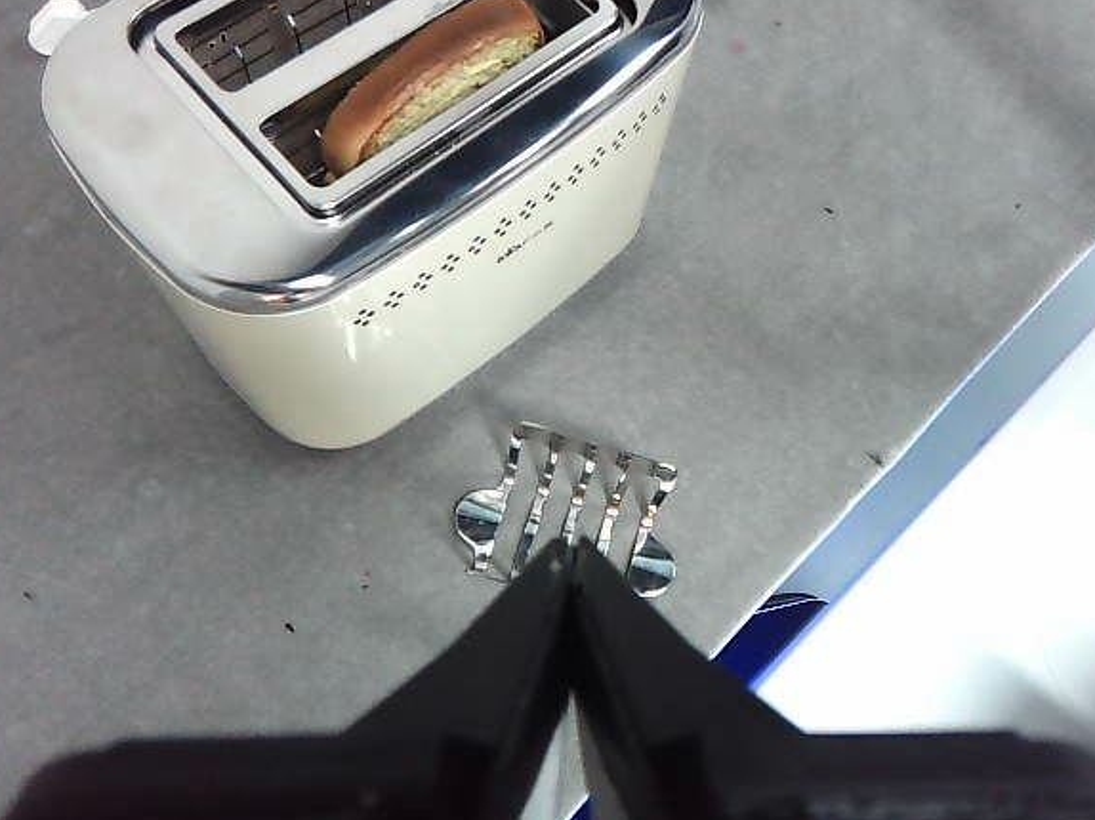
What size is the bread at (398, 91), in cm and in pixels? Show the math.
Actual span ≈ 9.9 cm
Endpoints: (320, 142), (533, 5)
Span in pixels = √((533 − 320)² + (142 − 5)²) = 253 px
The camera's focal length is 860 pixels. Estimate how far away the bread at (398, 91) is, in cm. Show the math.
Distance = focal length × actual span / span in pixels = 860 × 9.9 / 253 = 33.7 cm
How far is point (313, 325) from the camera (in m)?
0.309
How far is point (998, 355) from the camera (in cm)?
52.0
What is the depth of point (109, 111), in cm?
30.6
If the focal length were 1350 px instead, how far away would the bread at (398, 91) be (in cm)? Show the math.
Distance = focal length × actual span / span in pixels = 1350 × 9.9 / 253 = 52.8 cm
